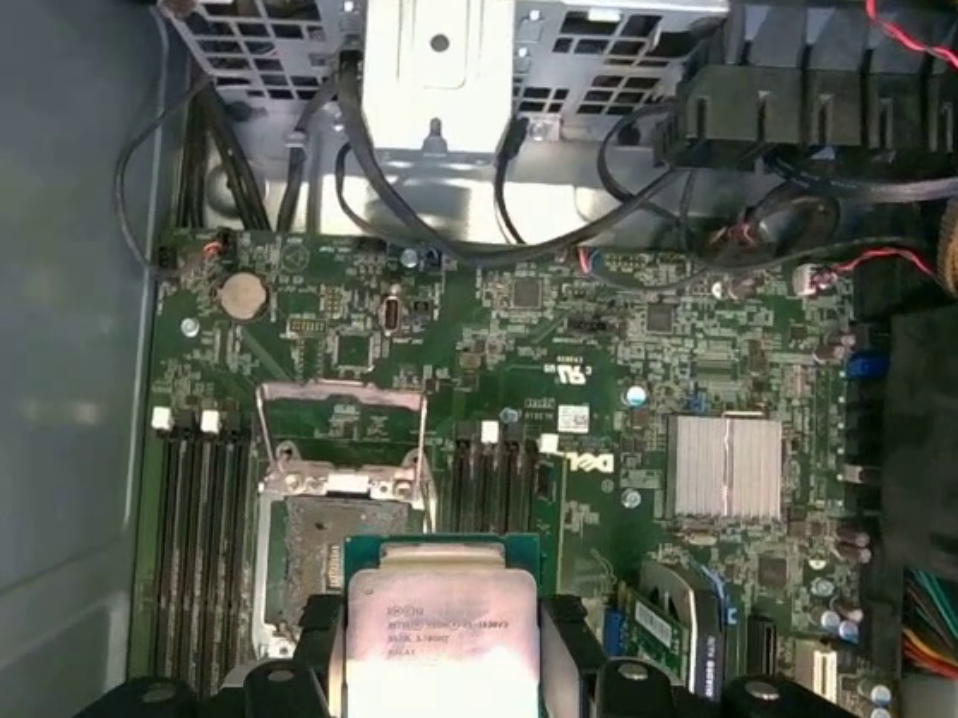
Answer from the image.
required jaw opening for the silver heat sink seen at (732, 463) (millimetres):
46
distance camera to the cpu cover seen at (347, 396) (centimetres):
29.4
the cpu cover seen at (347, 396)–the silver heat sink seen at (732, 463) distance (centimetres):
16.4
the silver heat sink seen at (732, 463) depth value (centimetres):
28.0
